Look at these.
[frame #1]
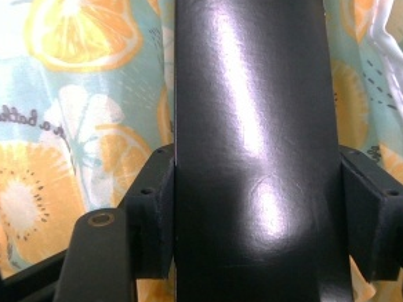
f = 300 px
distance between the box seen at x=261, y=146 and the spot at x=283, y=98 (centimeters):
1.6
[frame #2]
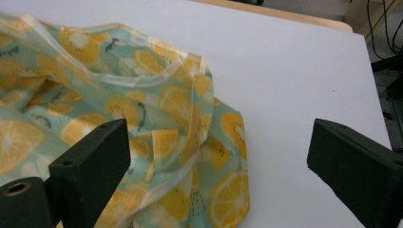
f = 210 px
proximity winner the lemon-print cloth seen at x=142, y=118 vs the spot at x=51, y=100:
lemon-print cloth seen at x=142, y=118
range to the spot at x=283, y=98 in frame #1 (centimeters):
8.5
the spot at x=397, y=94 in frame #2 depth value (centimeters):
107.5
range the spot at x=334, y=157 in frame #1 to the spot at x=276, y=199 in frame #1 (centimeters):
2.1
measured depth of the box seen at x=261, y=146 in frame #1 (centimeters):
8.1
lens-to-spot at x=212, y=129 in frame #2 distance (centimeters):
16.8
